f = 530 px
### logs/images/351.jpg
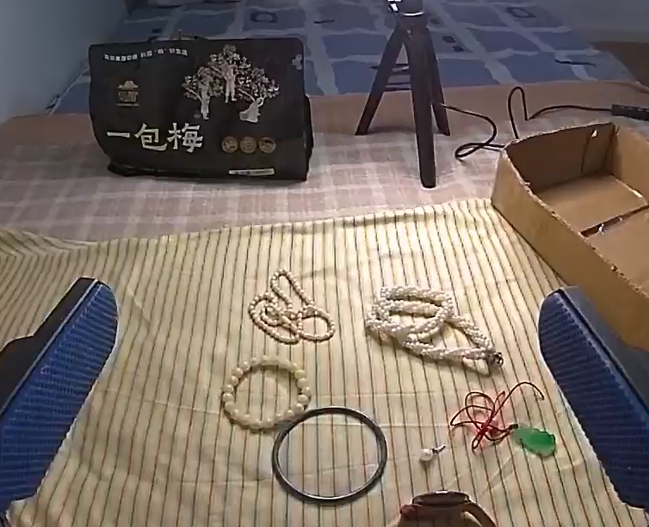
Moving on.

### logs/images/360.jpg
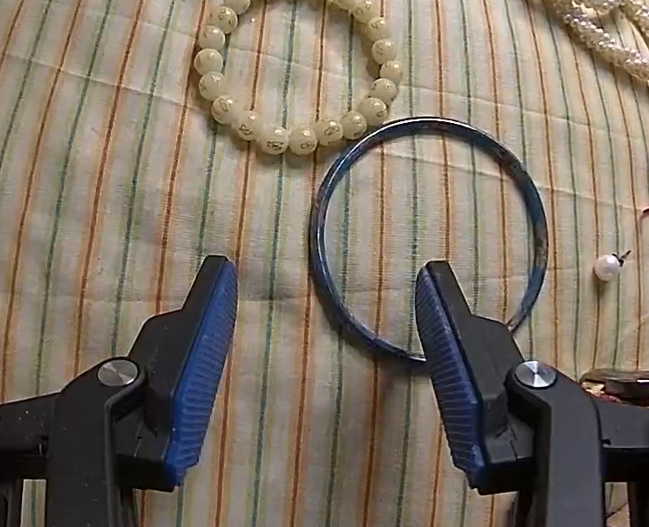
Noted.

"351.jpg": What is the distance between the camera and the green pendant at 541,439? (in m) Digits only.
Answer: 0.316
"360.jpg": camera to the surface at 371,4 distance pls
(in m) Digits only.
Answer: 0.145
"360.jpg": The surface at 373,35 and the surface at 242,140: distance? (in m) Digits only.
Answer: 0.052
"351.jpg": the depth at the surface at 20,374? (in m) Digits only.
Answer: 0.080
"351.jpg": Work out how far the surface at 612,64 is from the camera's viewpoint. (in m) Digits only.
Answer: 0.795
